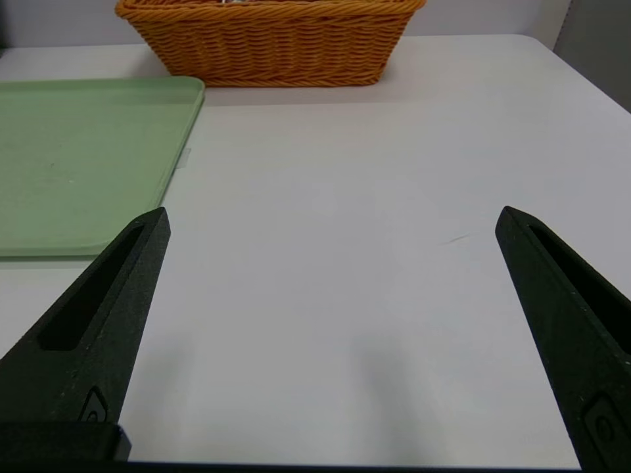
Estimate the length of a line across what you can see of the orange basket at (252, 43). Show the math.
Actual size ≈ 24.5 cm
Edges: (148, 43), (396, 43)
Size in pixels = 396 − 148 = 248 px
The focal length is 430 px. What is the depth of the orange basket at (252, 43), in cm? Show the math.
Distance = focal length × actual size / size in pixels = 430 × 24.5 / 248 = 42.5 cm
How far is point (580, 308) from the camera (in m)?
0.080
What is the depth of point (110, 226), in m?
0.290
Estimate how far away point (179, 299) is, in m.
0.242
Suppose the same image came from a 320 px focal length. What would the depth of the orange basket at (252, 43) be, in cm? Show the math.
Distance = focal length × actual size / size in pixels = 320 × 24.5 / 248 = 31.6 cm
